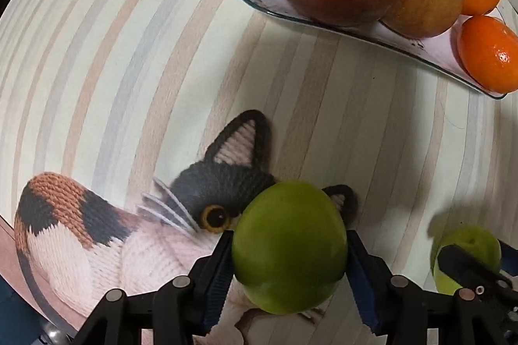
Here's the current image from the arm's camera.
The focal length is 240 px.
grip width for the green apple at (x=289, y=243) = 0.049 m
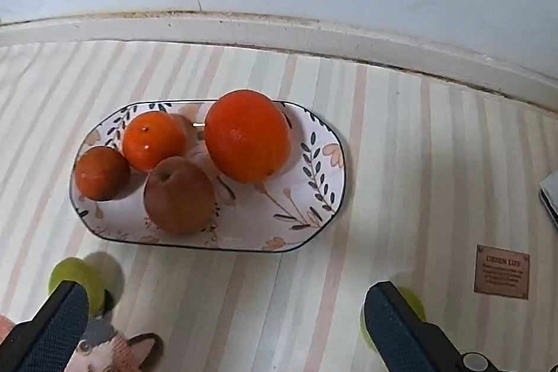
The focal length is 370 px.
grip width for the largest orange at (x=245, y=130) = 0.074 m
